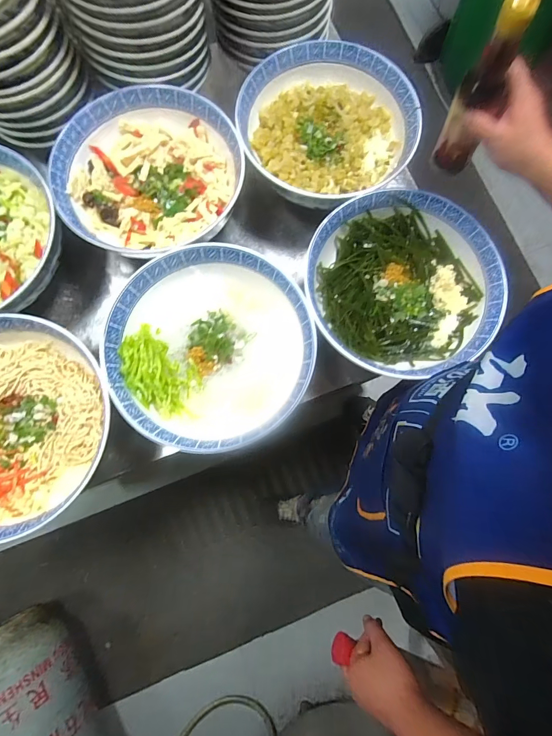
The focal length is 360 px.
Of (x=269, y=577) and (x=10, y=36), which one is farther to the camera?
(x=269, y=577)

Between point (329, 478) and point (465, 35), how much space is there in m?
2.124

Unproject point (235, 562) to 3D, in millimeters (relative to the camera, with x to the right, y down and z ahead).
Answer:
(-148, 709, 1352)

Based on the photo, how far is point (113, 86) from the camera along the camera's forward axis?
614 mm

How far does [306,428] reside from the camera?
1.370 m

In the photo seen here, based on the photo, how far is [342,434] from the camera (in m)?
1.378

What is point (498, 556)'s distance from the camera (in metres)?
0.216

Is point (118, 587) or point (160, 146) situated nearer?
point (160, 146)

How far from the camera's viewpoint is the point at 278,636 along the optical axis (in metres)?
1.272

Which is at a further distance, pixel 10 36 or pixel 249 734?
pixel 249 734

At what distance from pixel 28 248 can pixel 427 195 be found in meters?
0.649

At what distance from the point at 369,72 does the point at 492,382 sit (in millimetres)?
650

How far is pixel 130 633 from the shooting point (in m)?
1.281

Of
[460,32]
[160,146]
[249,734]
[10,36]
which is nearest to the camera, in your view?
[10,36]

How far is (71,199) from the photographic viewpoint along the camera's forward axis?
1.927ft

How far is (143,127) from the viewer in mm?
628

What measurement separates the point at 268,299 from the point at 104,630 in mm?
1332

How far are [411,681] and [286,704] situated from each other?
44.01 inches

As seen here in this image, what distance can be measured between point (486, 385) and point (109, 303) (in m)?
0.626

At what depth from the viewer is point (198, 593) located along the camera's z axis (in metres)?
1.330

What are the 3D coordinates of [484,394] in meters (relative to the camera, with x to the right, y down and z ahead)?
(0.162, 0.020, 0.276)

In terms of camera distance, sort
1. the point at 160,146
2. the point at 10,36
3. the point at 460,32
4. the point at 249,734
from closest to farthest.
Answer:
1. the point at 10,36
2. the point at 160,146
3. the point at 249,734
4. the point at 460,32

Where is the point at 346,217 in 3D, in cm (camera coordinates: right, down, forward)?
(11.4, -24.4, 57.2)
